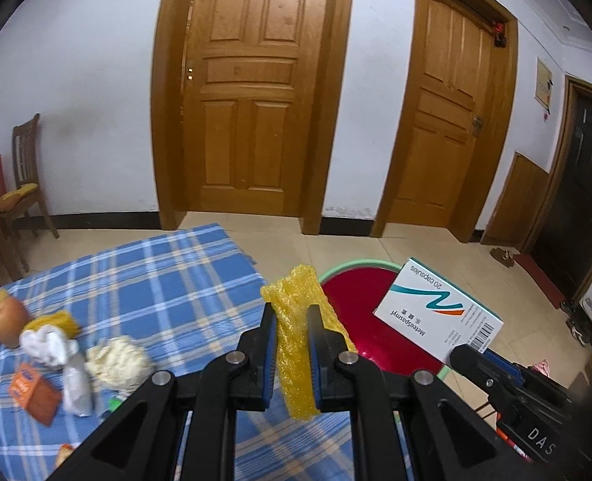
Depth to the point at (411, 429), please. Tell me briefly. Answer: It's about 4.9 cm away.
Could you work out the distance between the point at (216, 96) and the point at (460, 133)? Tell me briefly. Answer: Estimated: 167.6 cm.
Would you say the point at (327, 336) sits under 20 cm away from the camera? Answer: Yes
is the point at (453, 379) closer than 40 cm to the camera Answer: No
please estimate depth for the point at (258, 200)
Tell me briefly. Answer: Looks like 157.0 cm.
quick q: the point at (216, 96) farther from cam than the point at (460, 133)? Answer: No
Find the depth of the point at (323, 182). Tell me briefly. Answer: Looks like 131.1 cm.
